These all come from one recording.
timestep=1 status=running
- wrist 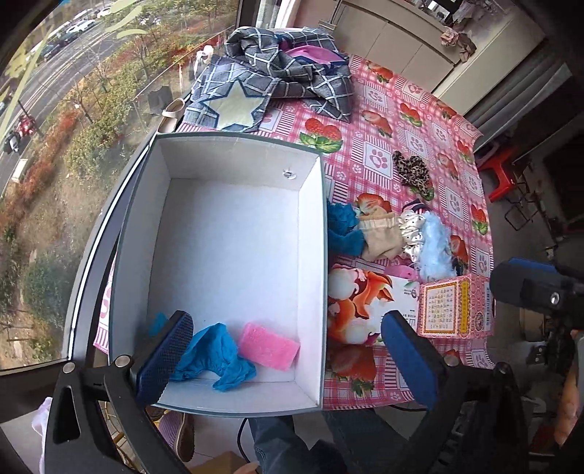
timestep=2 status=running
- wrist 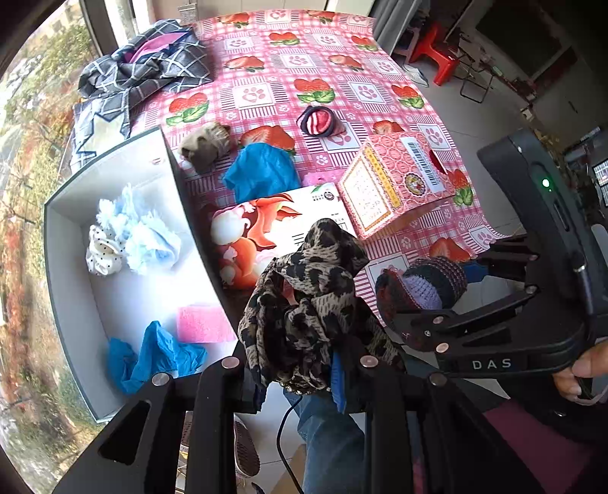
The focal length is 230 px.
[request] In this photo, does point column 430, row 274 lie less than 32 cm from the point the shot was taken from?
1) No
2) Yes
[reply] 2
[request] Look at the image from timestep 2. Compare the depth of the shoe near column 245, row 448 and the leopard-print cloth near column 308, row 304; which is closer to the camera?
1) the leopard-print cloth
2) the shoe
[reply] 1
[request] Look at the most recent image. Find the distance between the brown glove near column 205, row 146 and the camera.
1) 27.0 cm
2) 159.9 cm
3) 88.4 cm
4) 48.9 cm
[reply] 1
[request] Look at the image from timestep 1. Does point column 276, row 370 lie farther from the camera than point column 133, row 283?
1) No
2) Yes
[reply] 2
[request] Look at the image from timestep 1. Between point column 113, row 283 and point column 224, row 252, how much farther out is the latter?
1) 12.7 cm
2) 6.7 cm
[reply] 1
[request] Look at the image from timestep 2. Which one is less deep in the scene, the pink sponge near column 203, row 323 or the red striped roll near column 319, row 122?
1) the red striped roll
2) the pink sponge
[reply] 2
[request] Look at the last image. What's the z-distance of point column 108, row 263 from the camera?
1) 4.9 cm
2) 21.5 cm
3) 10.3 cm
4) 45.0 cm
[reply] 2
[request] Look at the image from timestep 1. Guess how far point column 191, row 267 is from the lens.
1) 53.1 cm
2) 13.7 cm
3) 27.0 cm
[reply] 3
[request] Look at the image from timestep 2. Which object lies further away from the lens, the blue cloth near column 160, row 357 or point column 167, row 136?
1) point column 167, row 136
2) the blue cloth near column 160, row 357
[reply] 1
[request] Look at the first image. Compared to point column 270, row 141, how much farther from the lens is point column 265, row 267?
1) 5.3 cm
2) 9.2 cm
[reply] 1
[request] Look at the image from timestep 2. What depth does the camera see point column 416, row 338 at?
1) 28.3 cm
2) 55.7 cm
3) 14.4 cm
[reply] 3
